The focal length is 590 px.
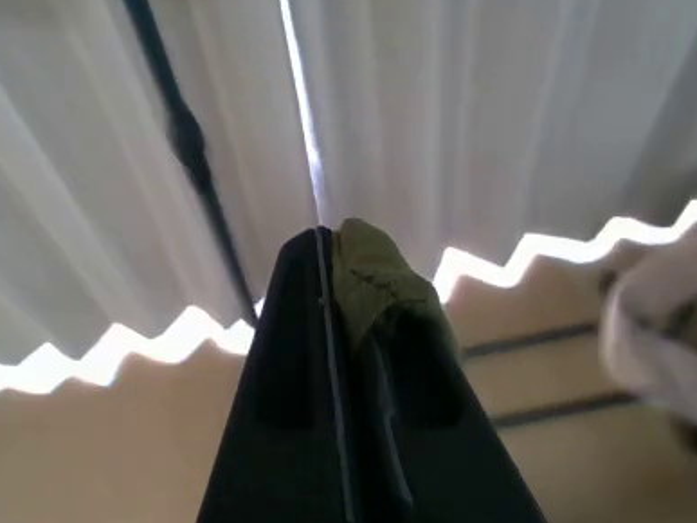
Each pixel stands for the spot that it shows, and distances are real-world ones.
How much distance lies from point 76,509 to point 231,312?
504mm

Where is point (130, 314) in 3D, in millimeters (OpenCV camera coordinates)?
(-459, 111, 1190)

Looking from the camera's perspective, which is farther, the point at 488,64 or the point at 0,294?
the point at 0,294

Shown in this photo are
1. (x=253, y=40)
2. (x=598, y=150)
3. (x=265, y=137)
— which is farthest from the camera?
(x=598, y=150)

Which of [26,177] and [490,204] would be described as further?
[490,204]

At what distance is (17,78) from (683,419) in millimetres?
1252

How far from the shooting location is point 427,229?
1.16 metres

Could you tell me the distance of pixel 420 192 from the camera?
106.6cm

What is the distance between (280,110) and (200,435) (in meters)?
0.69

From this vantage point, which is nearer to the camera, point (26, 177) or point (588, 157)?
point (26, 177)

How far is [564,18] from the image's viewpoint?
2.782 feet

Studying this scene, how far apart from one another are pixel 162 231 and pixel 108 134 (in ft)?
0.74

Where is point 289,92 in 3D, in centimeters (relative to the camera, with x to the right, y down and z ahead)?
(-8.8, -24.1, 84.2)

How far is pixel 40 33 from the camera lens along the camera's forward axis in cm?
68.7

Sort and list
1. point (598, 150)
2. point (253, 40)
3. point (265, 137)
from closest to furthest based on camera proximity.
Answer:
point (253, 40), point (265, 137), point (598, 150)

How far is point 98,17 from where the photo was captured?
2.251 ft

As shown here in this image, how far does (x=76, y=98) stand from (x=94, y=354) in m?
0.69

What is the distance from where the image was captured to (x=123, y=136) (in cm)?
83.3

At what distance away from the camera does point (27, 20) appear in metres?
0.67

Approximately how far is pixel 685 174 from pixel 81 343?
126.2 centimetres

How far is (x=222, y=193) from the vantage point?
0.96 meters

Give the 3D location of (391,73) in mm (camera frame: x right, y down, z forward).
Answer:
(58, -268, 852)

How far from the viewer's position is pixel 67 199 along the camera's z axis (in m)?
0.91
